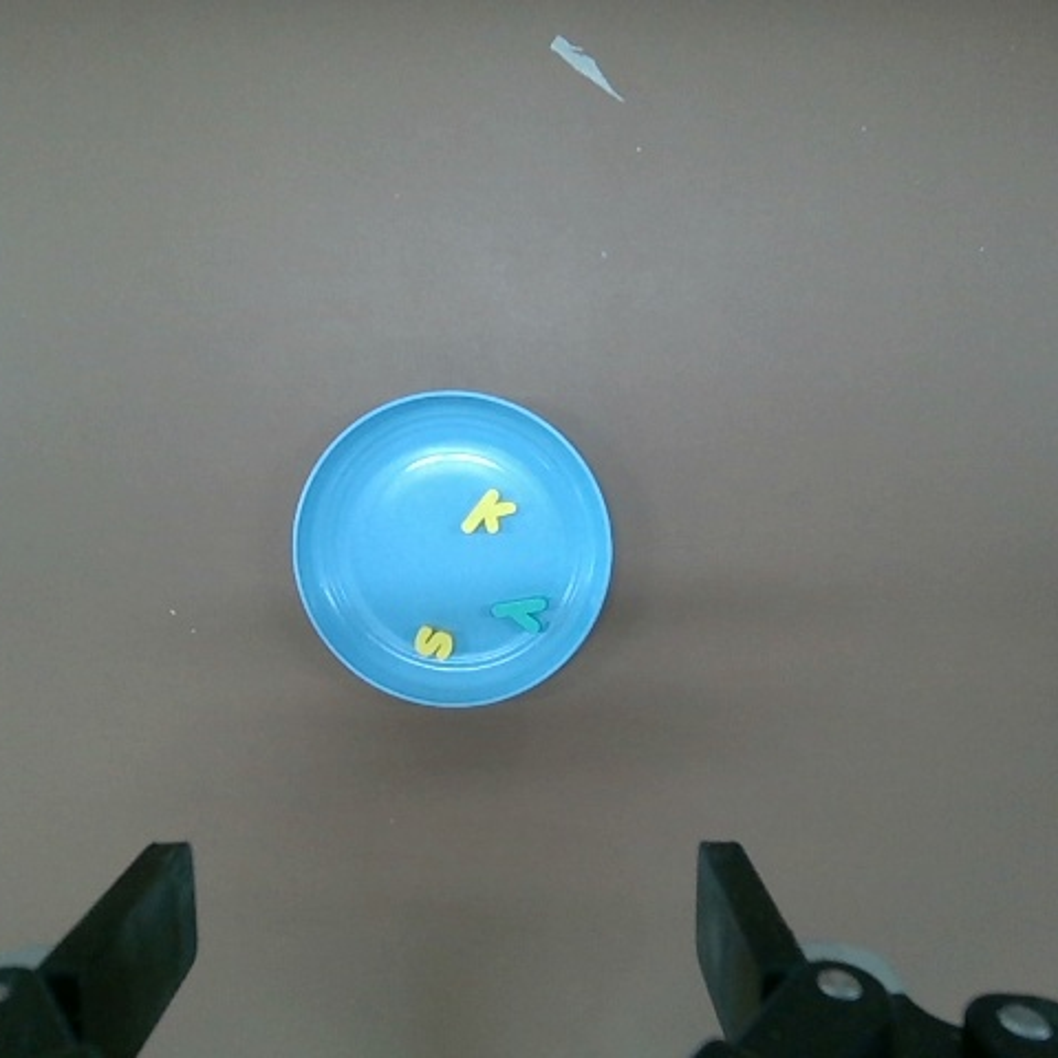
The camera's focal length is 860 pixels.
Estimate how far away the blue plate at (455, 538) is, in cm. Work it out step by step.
True size ≈ 19.6 cm
Edge pixels: (294, 549), (611, 549)
Size in the image = 611 − 294 = 317 px
Distance = focal length × true size ÷ size in the image = 860 × 19.6 ÷ 317 = 53.2 cm
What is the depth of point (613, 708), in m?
0.563
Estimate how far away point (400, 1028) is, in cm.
59.9
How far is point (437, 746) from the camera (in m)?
0.569
